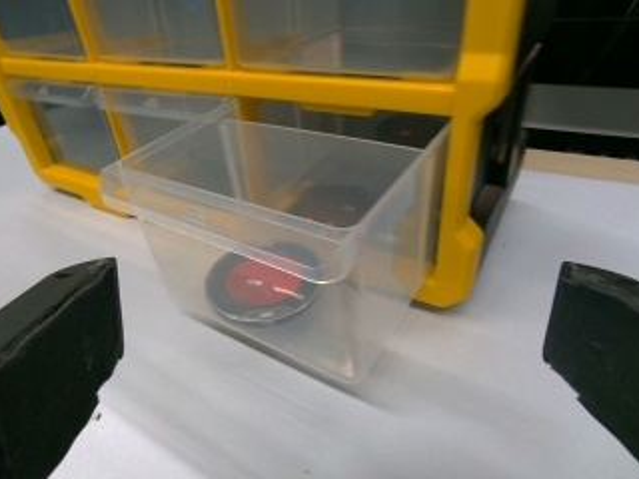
The spot at column 368, row 384: less than 5 inches from camera? nope
Am I right that the drawer at column 286, row 240 is closer to the camera than the spot at column 440, row 36, or not? yep
Compute the depth of the disc at column 264, row 286 in camera coordinates. (Unit: inches) around 6.9 inches
Which is the more distant of the spot at column 448, row 442 and the spot at column 34, row 158? the spot at column 34, row 158
